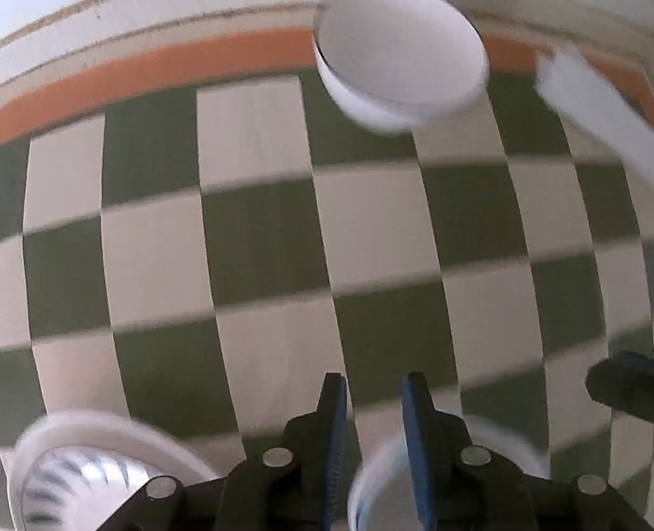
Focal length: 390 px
### Which is the closer of the two, point (368, 420) or point (648, 133)? Reply in plain English.
Point (368, 420) is nearer.

### How far off is point (368, 367) from whoever took this picture? Give it in cm. Reply in plain English.
It's about 23.7 centimeters away.

### does point (165, 387) exceed 50 centimeters in distance from the camera
no

